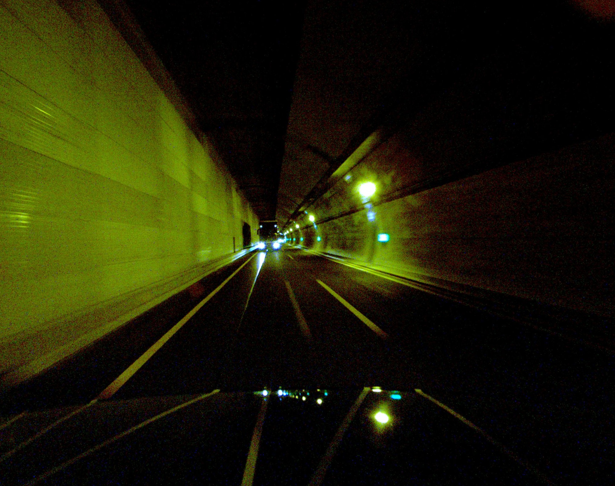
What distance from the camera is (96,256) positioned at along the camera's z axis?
565 cm

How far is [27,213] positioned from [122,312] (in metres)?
2.29

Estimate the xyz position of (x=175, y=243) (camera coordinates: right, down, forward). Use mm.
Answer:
(-5170, -5, 10752)

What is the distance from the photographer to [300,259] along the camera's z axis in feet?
70.9

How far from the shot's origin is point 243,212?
38847mm

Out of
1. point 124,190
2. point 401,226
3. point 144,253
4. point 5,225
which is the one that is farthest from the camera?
point 401,226

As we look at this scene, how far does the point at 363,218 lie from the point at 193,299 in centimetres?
1226

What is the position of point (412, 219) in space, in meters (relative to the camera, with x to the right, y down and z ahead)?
(4.07, -0.94, 12.20)

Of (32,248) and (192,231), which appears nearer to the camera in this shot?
(32,248)

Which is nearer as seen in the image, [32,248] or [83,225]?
[32,248]

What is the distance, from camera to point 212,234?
17798 millimetres

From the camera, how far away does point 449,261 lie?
9.85 metres

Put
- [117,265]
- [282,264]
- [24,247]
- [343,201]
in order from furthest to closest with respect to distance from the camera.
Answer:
[343,201], [282,264], [117,265], [24,247]

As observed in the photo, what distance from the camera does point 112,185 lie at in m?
6.46

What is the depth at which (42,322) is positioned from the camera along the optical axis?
4.13 m

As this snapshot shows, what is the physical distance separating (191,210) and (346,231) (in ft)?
40.6

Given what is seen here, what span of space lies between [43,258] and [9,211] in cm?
92

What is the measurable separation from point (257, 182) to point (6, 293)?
30626 millimetres

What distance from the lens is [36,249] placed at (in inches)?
162

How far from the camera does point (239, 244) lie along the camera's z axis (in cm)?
3291

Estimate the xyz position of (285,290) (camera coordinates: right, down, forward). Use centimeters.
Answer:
(-75, 151, 923)

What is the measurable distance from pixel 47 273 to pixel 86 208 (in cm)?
170

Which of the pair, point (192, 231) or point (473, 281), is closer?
point (473, 281)
